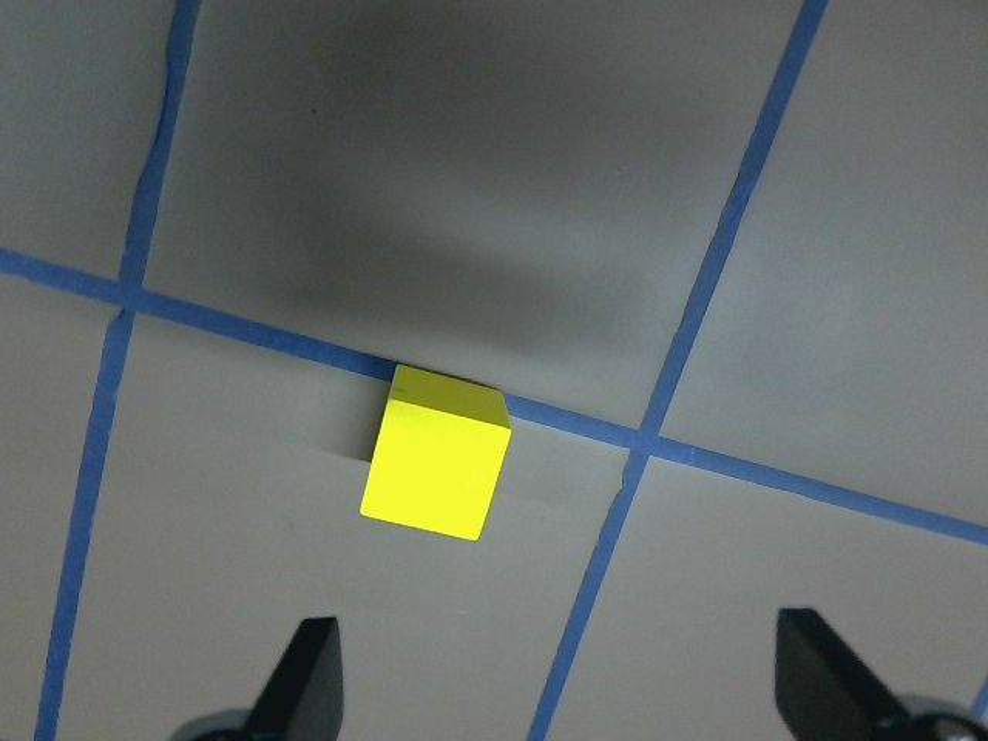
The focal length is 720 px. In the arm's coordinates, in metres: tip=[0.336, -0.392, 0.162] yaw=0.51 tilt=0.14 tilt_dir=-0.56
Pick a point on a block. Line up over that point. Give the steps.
Block: pixel (436, 451)
Going straight down, the gripper lands at: (510, 448)
Error right in the image ≈ -0.029 m
Error up in the image ≈ 0.000 m
Image right, in the arm's axes = (cos(yaw), sin(yaw)) = (cos(0.51), sin(0.51)) = (0.873, 0.488)
Image up, in the arm's axes = (-sin(yaw), cos(yaw)) = (-0.488, 0.873)
Move = error right · image right + error up · image up = -0.029 · (0.873, 0.488) + 0.000 · (-0.488, 0.873) = (-0.025, -0.014) m
New position = tip + move = (0.336, -0.392) + (-0.025, -0.014) = (0.311, -0.406) m
Length of the move = √((-0.025)² + (-0.014)²) = 0.029 m
Lined up before moving (within 0.02 m)? 0.029 ≥ 0.02, so no
